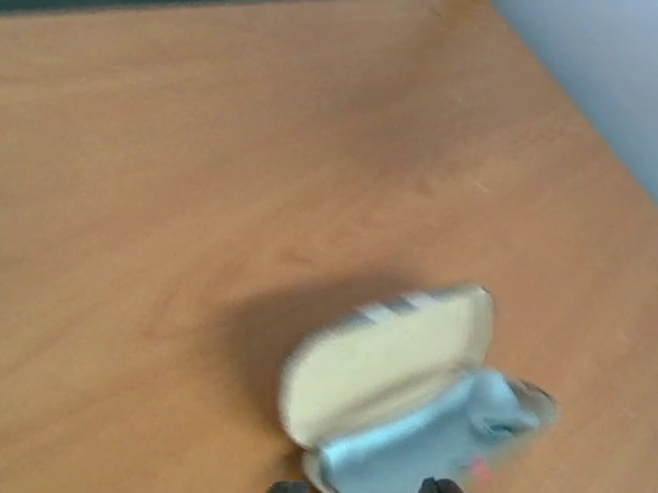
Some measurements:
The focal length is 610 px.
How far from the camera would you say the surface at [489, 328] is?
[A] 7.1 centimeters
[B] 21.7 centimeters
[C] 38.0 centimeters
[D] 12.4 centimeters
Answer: [C]
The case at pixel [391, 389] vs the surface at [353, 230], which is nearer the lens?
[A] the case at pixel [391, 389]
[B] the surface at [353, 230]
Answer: [A]
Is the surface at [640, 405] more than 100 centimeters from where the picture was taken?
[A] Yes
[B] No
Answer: [B]
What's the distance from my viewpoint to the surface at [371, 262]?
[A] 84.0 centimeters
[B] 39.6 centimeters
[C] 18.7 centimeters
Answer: [B]
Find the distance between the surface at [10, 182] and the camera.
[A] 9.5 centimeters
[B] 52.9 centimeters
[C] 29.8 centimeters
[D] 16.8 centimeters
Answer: [C]
